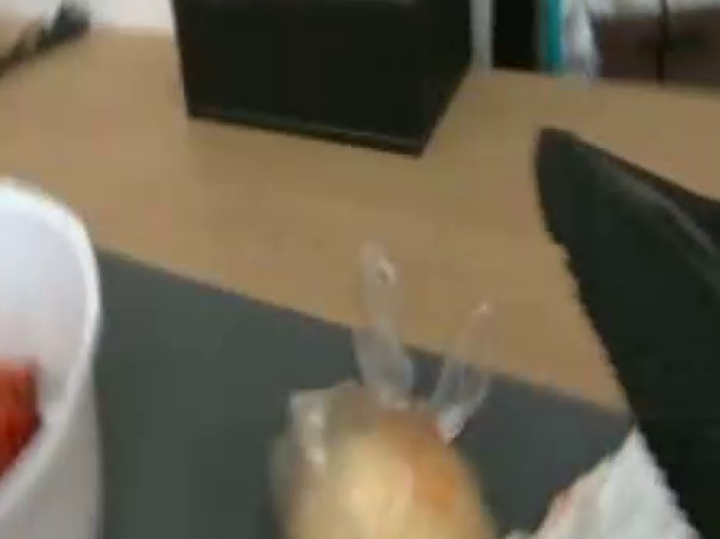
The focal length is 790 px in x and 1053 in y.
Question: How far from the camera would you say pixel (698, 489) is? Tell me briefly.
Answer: Approximately 10.7 cm.

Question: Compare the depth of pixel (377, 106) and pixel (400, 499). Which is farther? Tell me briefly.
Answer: Pixel (377, 106) is the farther one.

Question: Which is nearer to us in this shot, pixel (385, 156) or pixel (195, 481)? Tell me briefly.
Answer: It looks like pixel (195, 481) is nearer.

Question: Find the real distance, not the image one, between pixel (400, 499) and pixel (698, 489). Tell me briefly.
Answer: Somewhere around 20.2 cm.

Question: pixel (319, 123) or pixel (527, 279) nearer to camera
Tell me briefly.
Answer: Pixel (527, 279) is nearer.

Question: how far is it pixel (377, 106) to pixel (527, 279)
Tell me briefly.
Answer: Roughly 15.0 cm.

